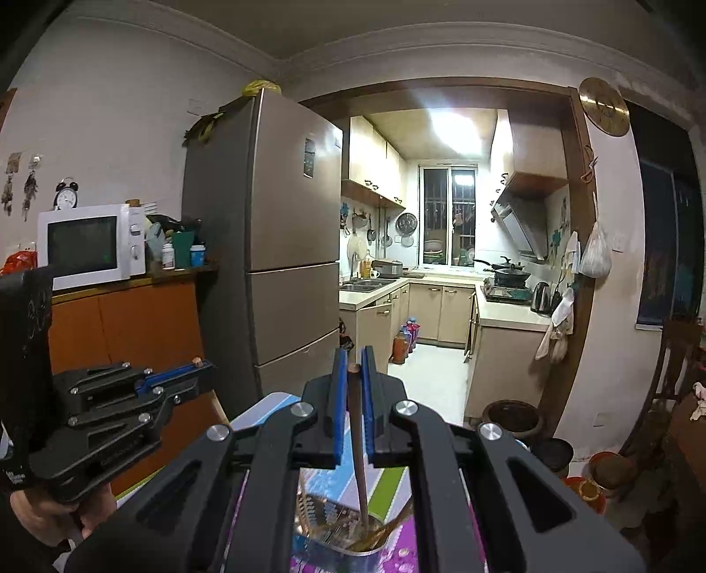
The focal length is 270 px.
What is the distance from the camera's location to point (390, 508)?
39.7 centimetres

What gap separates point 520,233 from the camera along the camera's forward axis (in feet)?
6.749

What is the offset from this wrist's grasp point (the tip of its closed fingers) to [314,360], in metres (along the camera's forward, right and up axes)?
(1.120, -0.190, -0.289)

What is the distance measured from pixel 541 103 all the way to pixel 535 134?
213mm

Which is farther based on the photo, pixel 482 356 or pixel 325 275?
pixel 482 356

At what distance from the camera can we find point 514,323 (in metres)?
1.398

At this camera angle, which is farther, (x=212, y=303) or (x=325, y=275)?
(x=325, y=275)

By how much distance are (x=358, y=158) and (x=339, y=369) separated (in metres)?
2.185

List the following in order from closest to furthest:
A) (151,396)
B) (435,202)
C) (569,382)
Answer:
(151,396) → (569,382) → (435,202)

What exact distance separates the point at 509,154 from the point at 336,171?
3.652ft

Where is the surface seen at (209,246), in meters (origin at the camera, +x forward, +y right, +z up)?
(1.015, -0.611, 0.191)

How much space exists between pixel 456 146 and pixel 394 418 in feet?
10.669

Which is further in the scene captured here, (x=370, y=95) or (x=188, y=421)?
(x=370, y=95)

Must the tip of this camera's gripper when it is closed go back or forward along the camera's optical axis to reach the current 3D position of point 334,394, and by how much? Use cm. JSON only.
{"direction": "back", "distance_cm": 4.2}

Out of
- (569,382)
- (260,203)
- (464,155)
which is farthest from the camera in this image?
(464,155)

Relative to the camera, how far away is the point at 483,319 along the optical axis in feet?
4.861

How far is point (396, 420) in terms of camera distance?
76 millimetres

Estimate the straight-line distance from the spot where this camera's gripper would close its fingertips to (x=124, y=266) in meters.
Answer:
0.871

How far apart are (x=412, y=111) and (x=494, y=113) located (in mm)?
707

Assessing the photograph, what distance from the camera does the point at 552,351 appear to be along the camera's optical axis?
1.150m

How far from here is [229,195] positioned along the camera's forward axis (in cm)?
91.0

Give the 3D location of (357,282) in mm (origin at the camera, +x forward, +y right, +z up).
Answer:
(2714, 29, 90)

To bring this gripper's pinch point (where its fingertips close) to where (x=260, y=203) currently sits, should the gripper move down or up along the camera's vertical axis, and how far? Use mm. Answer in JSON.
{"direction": "up", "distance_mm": 346}

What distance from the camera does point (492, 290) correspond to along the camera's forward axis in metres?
1.950

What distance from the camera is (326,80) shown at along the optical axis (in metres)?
1.349

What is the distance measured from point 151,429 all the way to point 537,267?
2.469m

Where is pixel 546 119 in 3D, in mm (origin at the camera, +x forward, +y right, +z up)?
(1078, 1173, 1054)
